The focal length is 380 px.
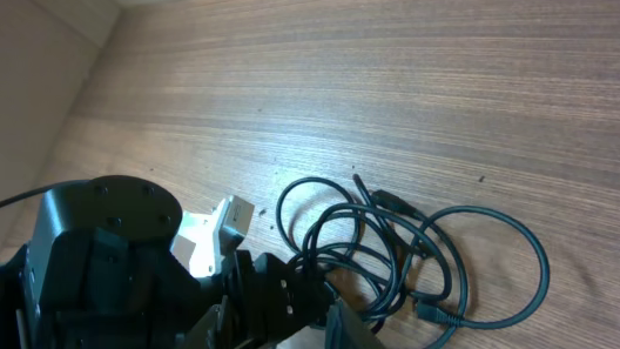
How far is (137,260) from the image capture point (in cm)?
19.4

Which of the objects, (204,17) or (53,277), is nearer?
(53,277)

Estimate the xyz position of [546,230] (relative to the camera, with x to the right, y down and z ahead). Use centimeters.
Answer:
(18.9, 4.5, 31.6)

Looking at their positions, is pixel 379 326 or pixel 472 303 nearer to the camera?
pixel 472 303

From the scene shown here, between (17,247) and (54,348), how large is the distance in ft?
2.277

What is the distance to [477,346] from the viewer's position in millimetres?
308

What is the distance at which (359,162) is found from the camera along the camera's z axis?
0.419m

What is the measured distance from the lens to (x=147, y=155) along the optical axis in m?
0.612

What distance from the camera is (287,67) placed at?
52.6 centimetres

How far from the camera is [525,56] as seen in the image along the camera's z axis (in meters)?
0.375

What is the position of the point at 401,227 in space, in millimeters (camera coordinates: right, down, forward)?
(87, 51, 372)

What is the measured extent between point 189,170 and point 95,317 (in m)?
0.361

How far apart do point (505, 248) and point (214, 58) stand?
0.500 metres

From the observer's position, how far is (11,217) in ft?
2.482

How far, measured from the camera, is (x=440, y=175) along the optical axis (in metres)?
0.372

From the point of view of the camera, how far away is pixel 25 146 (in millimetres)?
755

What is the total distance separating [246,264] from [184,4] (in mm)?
636

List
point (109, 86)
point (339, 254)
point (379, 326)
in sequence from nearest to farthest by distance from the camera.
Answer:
point (379, 326), point (339, 254), point (109, 86)

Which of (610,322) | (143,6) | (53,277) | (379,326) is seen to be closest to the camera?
(53,277)

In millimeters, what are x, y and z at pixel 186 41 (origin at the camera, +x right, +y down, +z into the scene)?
(-224, -240, 677)

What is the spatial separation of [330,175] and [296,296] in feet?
0.557

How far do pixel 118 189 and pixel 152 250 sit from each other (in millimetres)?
40
